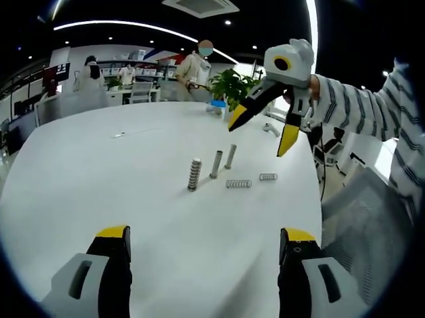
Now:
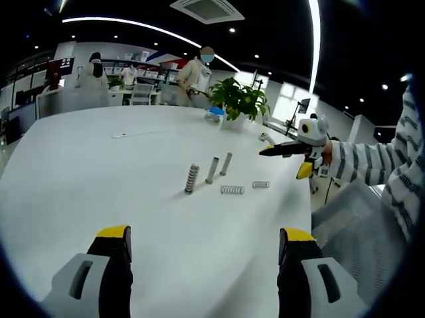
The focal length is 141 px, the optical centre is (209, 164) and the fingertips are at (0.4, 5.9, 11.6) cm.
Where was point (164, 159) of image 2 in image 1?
[165, 156]
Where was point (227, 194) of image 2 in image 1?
[233, 188]
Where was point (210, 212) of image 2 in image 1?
[215, 210]
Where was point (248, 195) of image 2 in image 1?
[255, 188]
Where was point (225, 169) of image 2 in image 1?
[230, 163]
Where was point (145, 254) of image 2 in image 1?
[146, 252]
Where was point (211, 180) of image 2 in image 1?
[216, 175]
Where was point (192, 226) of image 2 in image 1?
[197, 226]
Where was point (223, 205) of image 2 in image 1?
[228, 200]
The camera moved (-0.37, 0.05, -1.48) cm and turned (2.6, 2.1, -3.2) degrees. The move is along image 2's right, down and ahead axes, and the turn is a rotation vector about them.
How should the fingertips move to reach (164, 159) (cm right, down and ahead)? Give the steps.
Match in image 1: (165, 156)
Lens distortion: small
Without the rotation = (165, 156) rotated by (-2.6, -2.1, 3.2) degrees = (160, 160)
Shift in x = 160 - 164 = -4 px, too small to triangulate
Depth ≈ 33.9 cm
Right of the camera ≈ -11.2 cm
Down from the camera ≈ -1.4 cm
Offset = (right, down, depth) - fingertips = (-11.2, -1.4, 33.9) - (0.4, 5.9, 11.6) = (-11.6, -7.3, 22.3) cm
Would the fingertips close on that exact spot? no
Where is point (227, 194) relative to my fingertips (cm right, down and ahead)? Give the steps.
Match in image 1: (233, 188)
Lens distortion: small
Without the rotation = (233, 188) rotated by (-2.6, -2.1, 3.2) degrees = (226, 196)
Shift in y = 196 - 194 = 2 px, too small to triangulate
Depth ≈ 28.3 cm
Right of the camera = (x - centre x) * depth / focal length = (227 - 209) * 28.3 / 141 = 3.6 cm
Down from the camera = (y - centre y) * depth / focal length = (194 - 164) * 28.3 / 141 = 6.0 cm
Offset = (right, down, depth) - fingertips = (3.6, 6.0, 28.3) - (0.4, 5.9, 11.6) = (3.2, 0.1, 16.7) cm
Would the fingertips close on that exact spot? no
